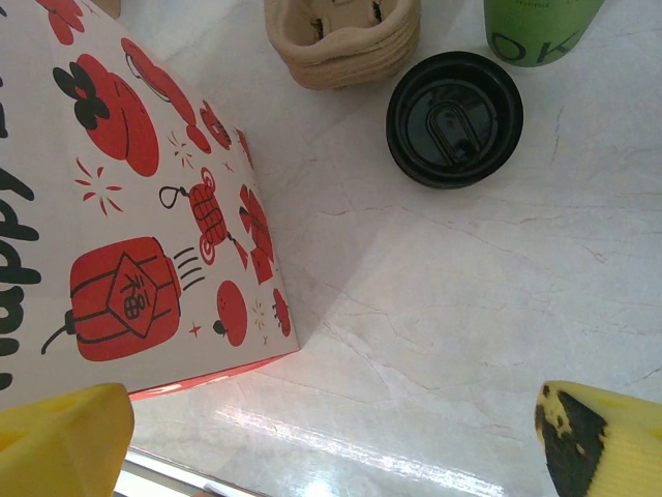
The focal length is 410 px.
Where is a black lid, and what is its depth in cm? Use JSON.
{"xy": [456, 113], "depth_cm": 29.2}
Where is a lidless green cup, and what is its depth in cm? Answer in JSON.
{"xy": [530, 33], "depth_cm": 25.3}
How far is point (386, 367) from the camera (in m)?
0.310
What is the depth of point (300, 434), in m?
0.324
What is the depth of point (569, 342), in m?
0.274
